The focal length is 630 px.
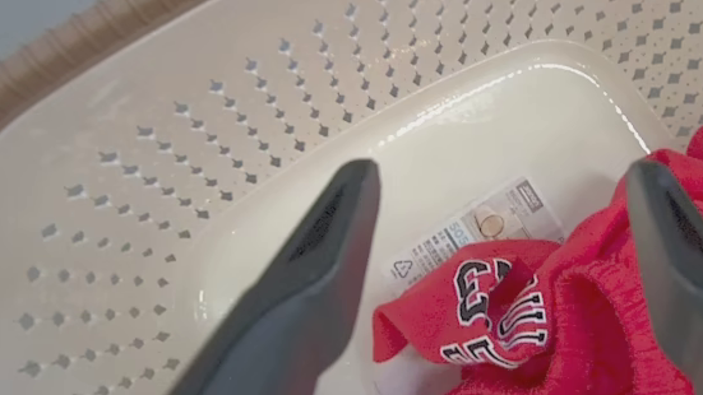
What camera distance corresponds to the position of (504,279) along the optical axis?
23.2 cm

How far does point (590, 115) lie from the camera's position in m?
0.299

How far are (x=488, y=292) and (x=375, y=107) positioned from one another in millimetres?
93

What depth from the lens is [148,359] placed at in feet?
0.773

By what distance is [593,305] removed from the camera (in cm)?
20.8

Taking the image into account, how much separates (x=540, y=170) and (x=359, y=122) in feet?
0.310

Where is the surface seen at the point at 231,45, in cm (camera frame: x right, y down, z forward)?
(-3.2, -4.2, 17.5)

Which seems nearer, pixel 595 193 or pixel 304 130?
pixel 304 130

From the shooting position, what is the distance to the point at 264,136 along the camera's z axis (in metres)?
0.236

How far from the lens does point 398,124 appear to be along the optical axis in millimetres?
289

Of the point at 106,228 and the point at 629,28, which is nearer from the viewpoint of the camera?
the point at 106,228

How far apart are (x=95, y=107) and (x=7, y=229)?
3.6 centimetres

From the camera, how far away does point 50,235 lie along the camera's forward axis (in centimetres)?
18.3

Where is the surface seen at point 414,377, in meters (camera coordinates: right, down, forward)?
(0.027, 0.077, 0.273)

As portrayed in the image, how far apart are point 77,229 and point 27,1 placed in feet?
0.570

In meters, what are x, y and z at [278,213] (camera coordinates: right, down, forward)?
(-0.029, 0.006, 0.276)

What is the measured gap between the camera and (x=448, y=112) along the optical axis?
0.974 ft

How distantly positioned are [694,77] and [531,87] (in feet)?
0.262

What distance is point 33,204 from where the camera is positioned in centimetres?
17.2

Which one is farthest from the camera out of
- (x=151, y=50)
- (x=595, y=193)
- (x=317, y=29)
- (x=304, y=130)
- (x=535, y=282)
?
(x=595, y=193)

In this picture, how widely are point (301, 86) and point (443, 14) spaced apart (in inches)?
2.26

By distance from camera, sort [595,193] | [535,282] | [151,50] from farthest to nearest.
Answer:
[595,193]
[535,282]
[151,50]

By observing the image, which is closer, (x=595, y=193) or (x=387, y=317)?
(x=387, y=317)
